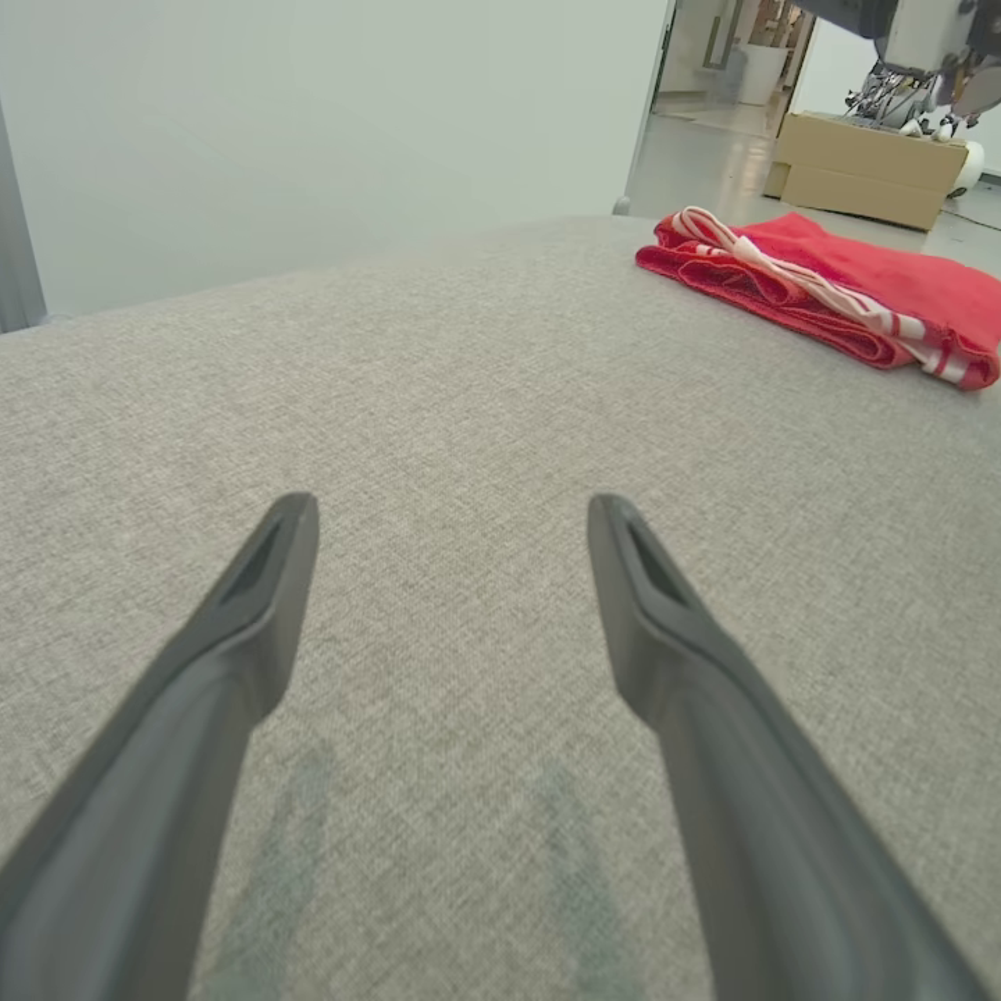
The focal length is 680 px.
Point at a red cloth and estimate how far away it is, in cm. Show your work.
Pixel: (897, 307)
Edges: (656, 236), (1000, 339)
Size in the image = √((1000 - 656)² + (339 - 236)²) = 359 px
Physical size ≈ 19.1 cm
Distance from the camera = focal length × physical size / size in the image = 680 × 19.1 / 359 = 36.2 cm
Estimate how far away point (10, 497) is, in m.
0.183
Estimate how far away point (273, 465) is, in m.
0.205
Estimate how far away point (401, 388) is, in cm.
25.3
